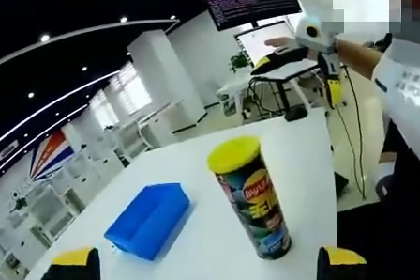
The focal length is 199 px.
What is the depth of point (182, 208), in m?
0.55
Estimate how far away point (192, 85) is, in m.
4.74
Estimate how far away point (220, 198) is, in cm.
53.0
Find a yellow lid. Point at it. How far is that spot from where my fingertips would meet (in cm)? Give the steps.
Where the fingertips would meet: pixel (205, 232), depth ≈ 12.4 cm
Yellow lid: pixel (233, 153), depth ≈ 24.0 cm
Forward = object depth − fingertip depth = 24.0 − 12.4 = 11.6 cm
Right of the fingertips ≈ 3.2 cm
Down from the fingertips ≈ -5.3 cm
Straight-line distance = √(forward² + right² + down²) = √(11.6² + 3.2² + (-5.3)²) = 13.1 cm
